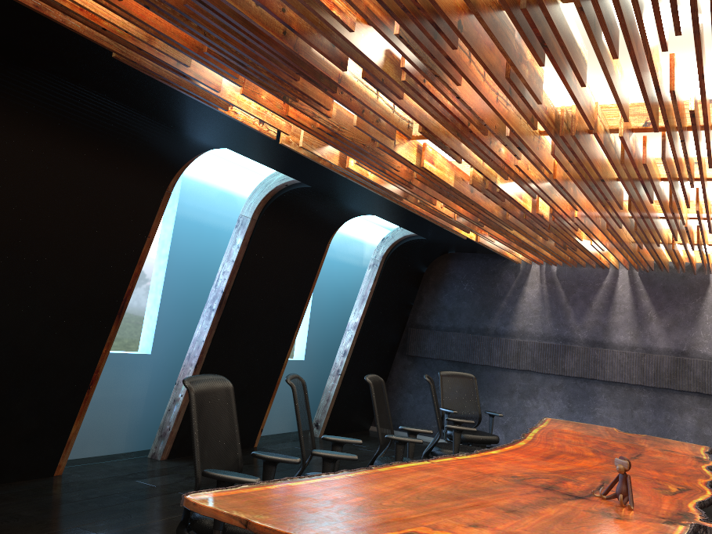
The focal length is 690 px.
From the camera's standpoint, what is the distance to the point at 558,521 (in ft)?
11.1

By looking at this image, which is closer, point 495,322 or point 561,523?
point 561,523

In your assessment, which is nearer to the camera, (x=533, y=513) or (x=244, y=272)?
(x=533, y=513)

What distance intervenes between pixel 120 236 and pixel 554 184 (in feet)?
12.5

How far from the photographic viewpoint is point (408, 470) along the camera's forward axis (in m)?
4.17

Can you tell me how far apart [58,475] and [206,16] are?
4999 millimetres

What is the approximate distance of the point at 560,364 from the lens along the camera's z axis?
10.7 meters

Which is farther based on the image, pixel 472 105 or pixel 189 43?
pixel 472 105

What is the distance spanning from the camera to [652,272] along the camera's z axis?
10.2 m

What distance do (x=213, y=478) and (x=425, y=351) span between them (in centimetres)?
840

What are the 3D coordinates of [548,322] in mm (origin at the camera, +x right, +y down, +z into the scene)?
(2986, 837, 10863)

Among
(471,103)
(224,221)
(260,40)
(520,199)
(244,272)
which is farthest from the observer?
(224,221)

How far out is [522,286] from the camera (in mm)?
11122

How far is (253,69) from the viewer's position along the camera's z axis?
371 centimetres

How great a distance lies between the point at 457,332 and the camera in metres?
11.5

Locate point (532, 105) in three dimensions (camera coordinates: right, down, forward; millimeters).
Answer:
(1012, -922, 3846)

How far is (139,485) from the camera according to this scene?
656 cm

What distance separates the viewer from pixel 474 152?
16.1ft

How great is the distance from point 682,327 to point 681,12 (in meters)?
8.18

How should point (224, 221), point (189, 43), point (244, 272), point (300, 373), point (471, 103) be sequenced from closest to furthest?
point (189, 43), point (471, 103), point (244, 272), point (224, 221), point (300, 373)

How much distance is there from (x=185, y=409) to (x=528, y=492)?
4.74 m

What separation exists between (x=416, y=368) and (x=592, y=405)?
2.83 meters

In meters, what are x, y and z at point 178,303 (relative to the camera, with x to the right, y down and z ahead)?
(-2.13, 0.42, 8.44)
